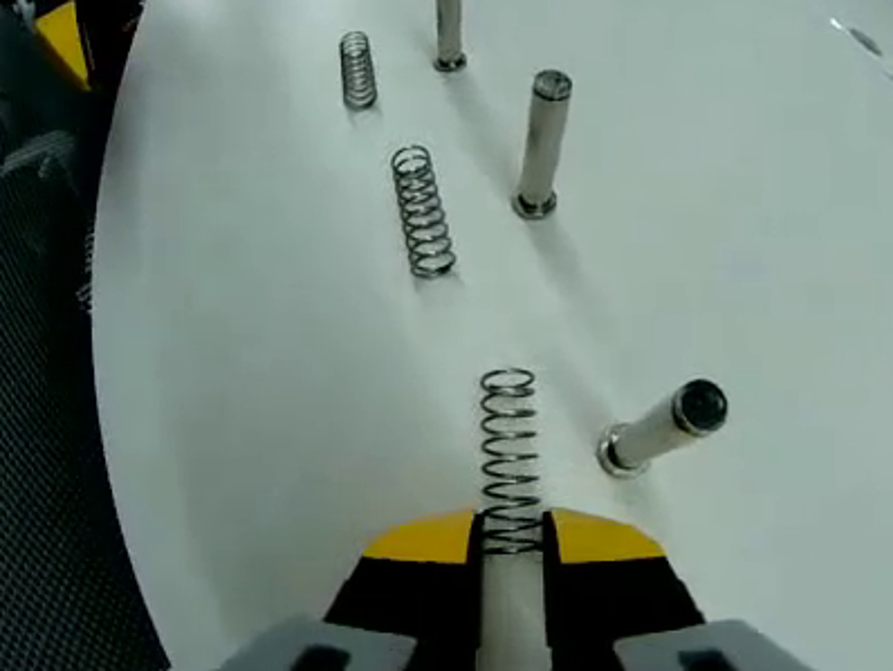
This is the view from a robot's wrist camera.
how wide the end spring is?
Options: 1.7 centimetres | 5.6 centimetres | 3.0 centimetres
1.7 centimetres
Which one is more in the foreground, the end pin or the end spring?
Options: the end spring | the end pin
the end pin
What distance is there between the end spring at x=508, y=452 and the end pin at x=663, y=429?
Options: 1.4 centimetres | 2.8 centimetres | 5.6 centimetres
5.6 centimetres
